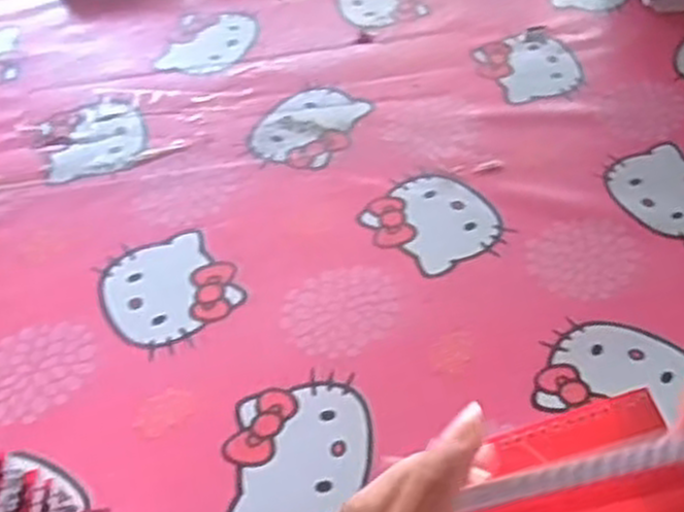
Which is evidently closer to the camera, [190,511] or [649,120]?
[190,511]

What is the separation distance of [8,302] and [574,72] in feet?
1.331

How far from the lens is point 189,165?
592 mm

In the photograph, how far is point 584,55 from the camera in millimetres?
601

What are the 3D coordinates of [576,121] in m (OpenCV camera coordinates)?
(0.167, -0.096, 0.560)

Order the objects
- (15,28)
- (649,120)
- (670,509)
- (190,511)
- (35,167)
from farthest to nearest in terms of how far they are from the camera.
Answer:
(15,28) > (35,167) > (649,120) > (190,511) > (670,509)

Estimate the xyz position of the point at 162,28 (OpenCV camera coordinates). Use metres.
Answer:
(-0.144, -0.190, 0.703)

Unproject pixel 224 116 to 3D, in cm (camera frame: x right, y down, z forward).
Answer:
(-8.2, -10.3, 61.7)

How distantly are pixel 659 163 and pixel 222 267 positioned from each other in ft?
0.957

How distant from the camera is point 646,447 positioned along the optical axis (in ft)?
0.976

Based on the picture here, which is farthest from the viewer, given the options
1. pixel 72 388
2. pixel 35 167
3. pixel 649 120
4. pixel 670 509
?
pixel 35 167

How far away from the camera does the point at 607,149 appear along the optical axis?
53.9cm

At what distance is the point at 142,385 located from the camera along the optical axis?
1.600 ft

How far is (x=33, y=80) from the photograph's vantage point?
67.9cm

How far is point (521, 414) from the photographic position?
1.414 ft

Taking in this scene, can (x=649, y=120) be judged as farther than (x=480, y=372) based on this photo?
Yes

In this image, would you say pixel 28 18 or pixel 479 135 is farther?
pixel 28 18

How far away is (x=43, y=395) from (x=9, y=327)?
2.33 inches

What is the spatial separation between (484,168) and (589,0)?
0.694 ft

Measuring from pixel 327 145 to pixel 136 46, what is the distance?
208mm

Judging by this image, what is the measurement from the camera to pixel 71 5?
74.6cm

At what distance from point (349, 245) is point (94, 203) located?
0.586 ft

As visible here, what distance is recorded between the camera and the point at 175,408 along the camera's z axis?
1.560 ft
